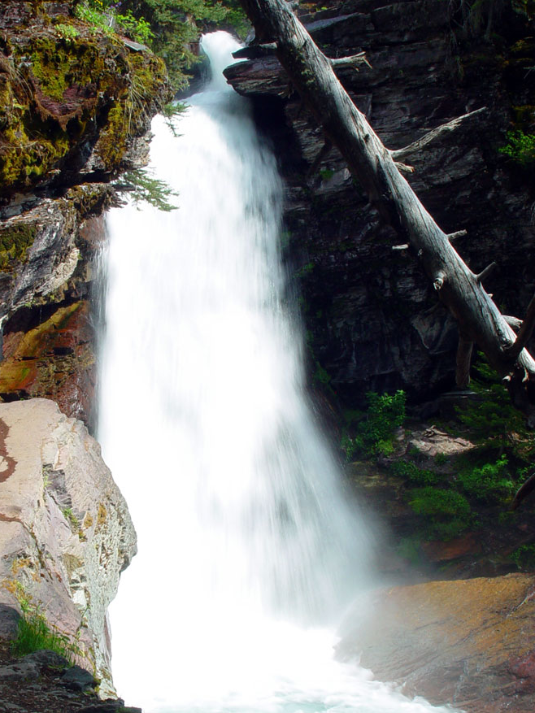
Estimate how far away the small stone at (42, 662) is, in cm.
427.3
